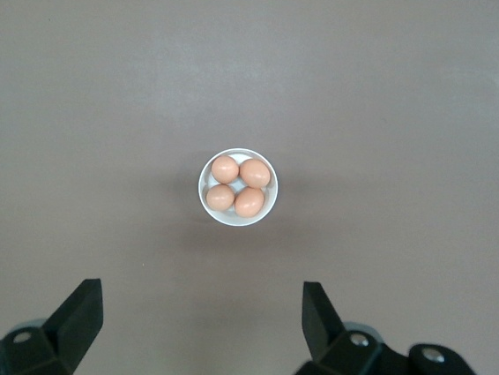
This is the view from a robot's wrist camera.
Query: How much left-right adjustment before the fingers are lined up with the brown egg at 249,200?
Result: Right by 1.9 in
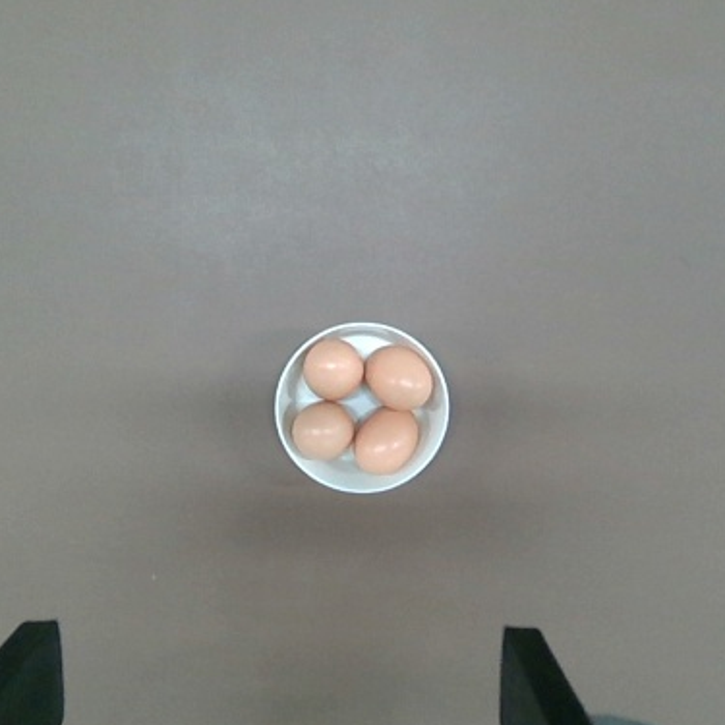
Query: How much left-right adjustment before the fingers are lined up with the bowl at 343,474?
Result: Right by 0.7 in
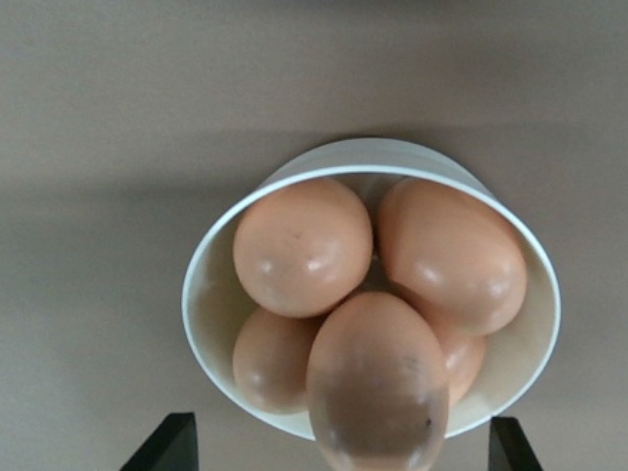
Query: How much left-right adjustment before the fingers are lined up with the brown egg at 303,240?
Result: Left by 0.5 in
